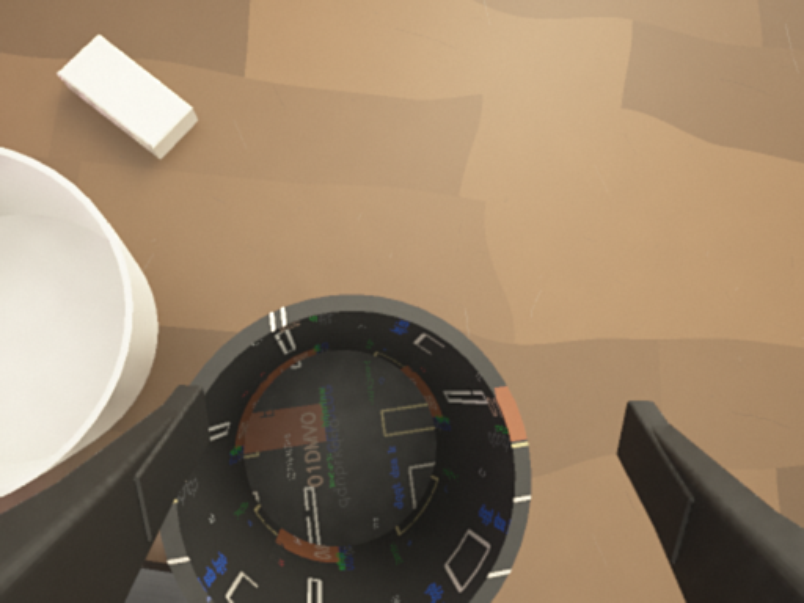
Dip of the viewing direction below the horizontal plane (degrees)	78
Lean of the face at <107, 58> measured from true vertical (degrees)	90
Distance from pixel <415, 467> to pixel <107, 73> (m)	0.219
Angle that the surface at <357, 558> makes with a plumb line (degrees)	5
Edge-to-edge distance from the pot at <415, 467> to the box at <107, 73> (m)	0.105
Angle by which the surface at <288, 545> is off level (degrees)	85
